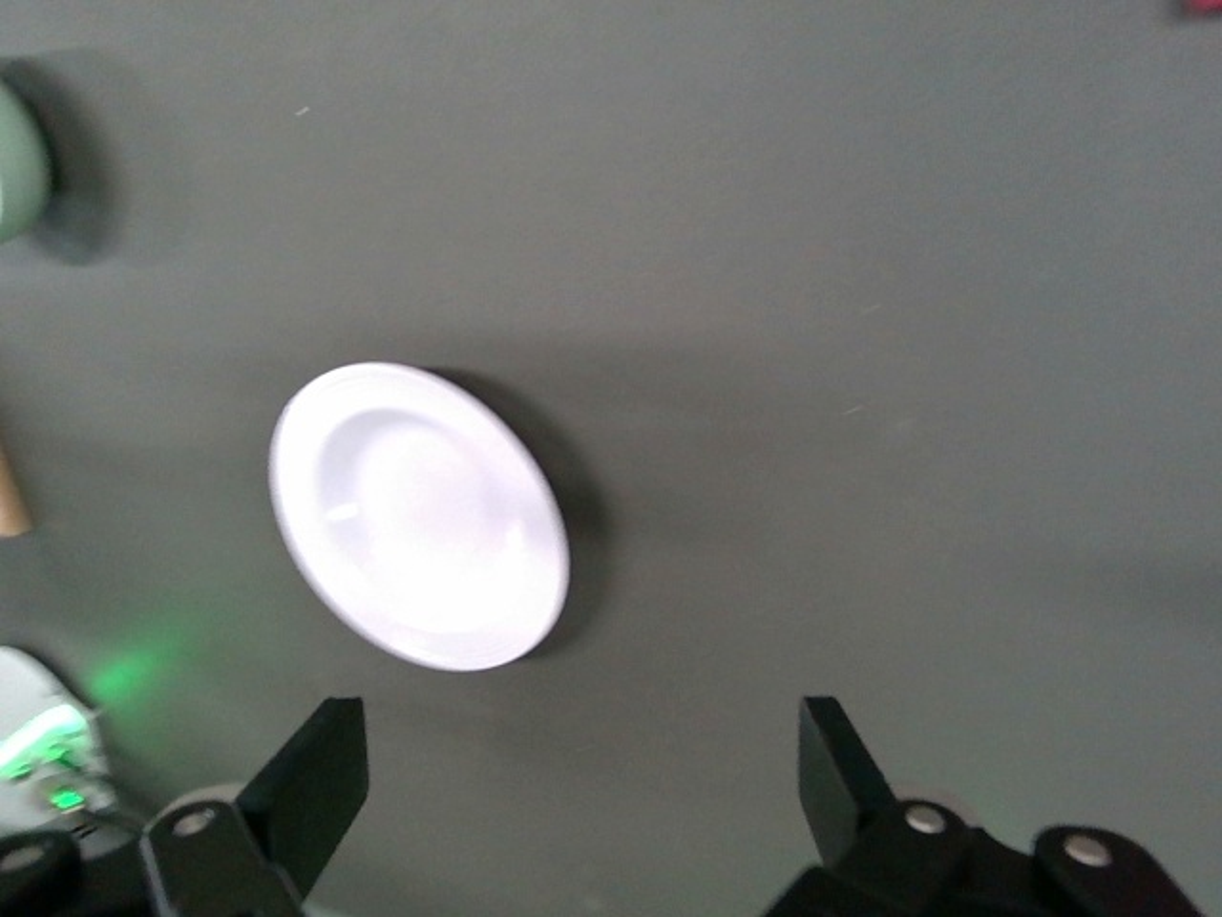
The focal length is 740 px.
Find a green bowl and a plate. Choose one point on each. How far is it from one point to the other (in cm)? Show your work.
Green bowl: pixel (23, 151), depth ≈ 47.7 cm
Plate: pixel (417, 514), depth ≈ 50.2 cm
Gap in the image plane ≈ 34.5 cm
Depth gap = 50.2 − 47.7 = 2.5 cm
Straight-line distance = √(gap in the image plane² + depth gap²) = √(34.5² + 2.5²) = 34.6 cm
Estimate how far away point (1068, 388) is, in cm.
33.8
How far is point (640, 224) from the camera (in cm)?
38.1
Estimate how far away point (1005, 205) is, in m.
0.320
